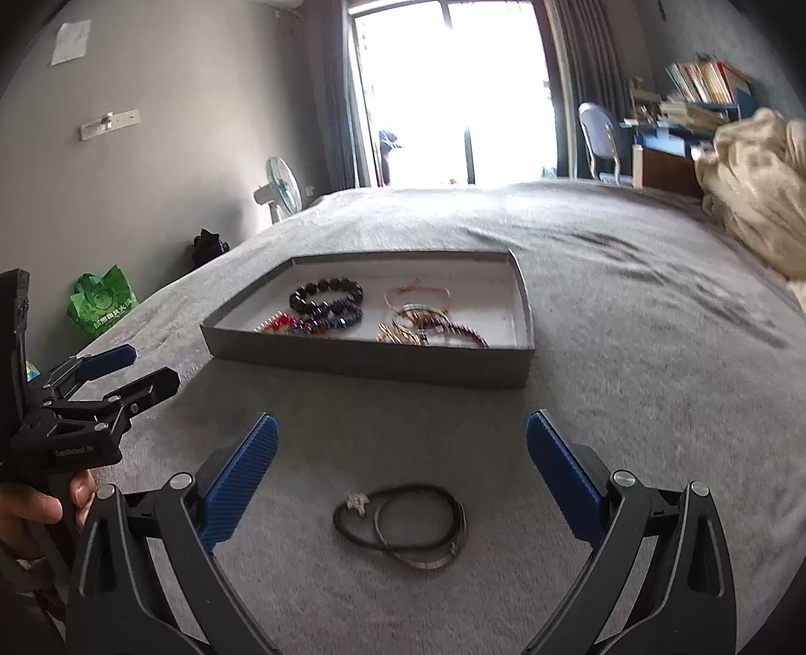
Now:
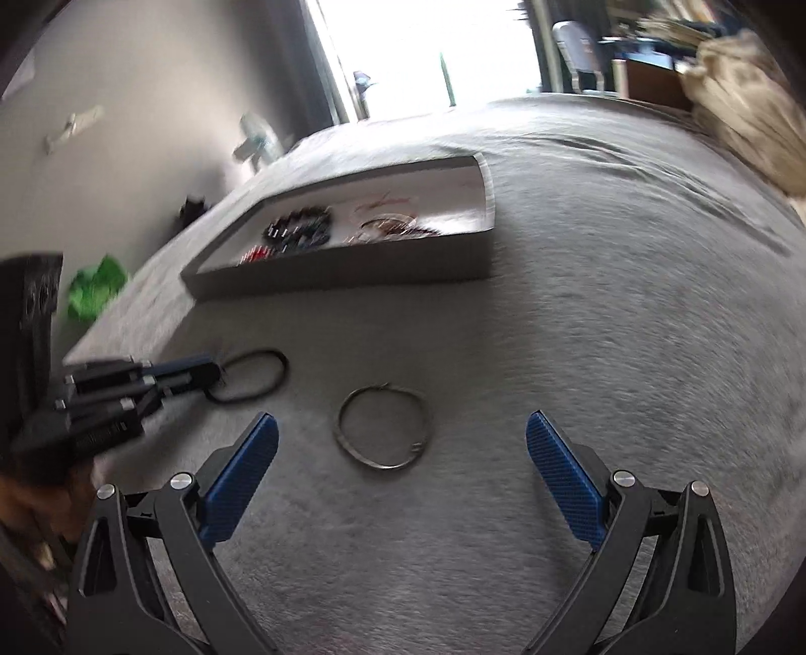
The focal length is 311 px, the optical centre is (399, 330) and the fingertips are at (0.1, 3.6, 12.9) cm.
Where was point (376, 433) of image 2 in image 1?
[414, 533]
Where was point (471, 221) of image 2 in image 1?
[503, 325]
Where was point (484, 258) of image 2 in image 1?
[521, 371]
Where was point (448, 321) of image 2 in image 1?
[484, 430]
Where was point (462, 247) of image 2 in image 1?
[503, 360]
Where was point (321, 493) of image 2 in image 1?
[363, 587]
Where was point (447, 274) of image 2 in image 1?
[484, 382]
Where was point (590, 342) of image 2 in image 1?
[611, 457]
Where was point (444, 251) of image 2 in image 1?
[485, 362]
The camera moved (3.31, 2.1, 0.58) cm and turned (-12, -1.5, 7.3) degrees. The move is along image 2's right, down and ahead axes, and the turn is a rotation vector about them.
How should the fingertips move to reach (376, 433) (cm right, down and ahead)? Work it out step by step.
Match in image 1: (414, 533)
Lens distortion: too large to triangulate
Depth ≈ 13.5 cm
Right of the camera ≈ -1.0 cm
Down from the camera ≈ 4.7 cm
From the fingertips = (right, down, depth) - fingertips = (-1.0, 4.7, 13.5) - (0.1, 3.6, 12.9) = (-1.1, 1.1, 0.6) cm
Between the fingers? maybe
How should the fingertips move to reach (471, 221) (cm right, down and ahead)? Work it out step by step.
Match in image 1: (503, 325)
Lens distortion: small
Without the rotation = (503, 325) rotated by (12, 1.5, -7.3) degrees = (510, 244)
Shift in x = 510 - 471 = 39 px
Pixels from centre = 510 - 399 = 111 px
Depth = (focal length · move right - pixels from centre · move ahead) / shift = (311 · 3.31 - 111 · 0.58) / 39 = (1029.41 - 64.38) / 39 = 965.03 / 39 = 24.7 cm
Right of the camera ≈ 6.1 cm
Down from the camera ≈ -9.3 cm
From the fingertips = (right, down, depth) - fingertips = (6.1, -9.3, 24.7) - (0.1, 3.6, 12.9) = (6.0, -12.9, 11.8) cm
Between the fingers? no
